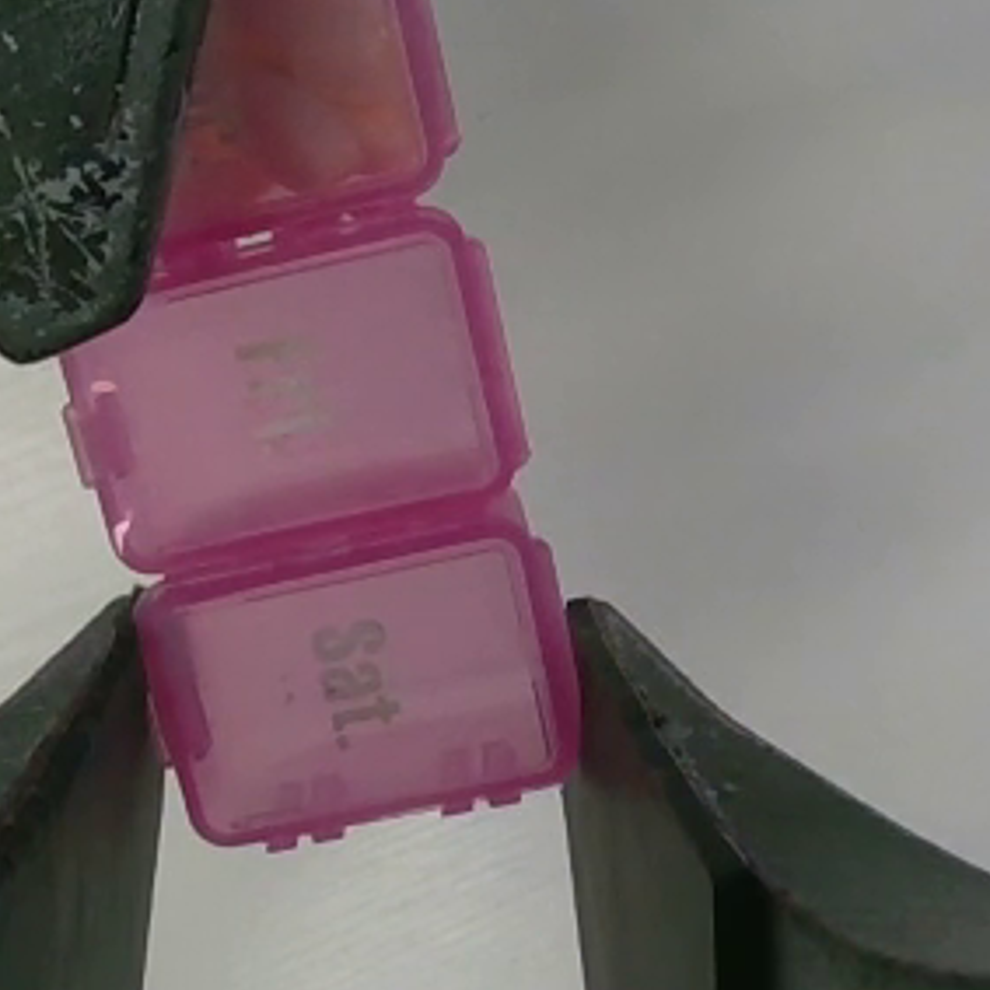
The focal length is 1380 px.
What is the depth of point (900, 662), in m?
0.32
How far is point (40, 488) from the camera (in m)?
0.31
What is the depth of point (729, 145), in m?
0.31
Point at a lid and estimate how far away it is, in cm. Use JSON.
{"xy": [334, 694], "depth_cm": 12.9}
